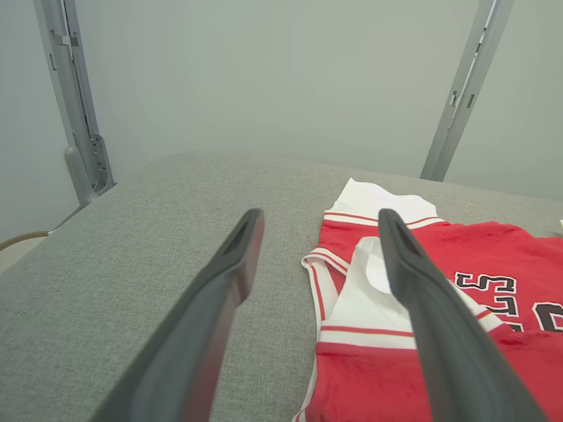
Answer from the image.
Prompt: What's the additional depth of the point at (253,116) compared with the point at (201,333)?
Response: Behind the point at (201,333), at a greater camera distance, sits the point at (253,116), by 28.5 inches.

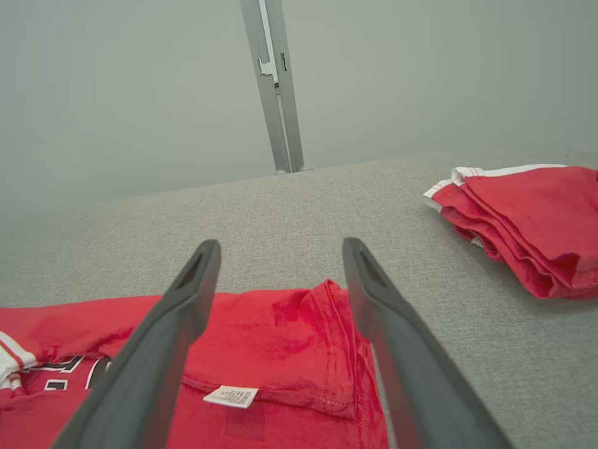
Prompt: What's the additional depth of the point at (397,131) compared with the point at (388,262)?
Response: Behind the point at (388,262), at a greater camera distance, sits the point at (397,131), by 17.8 inches.

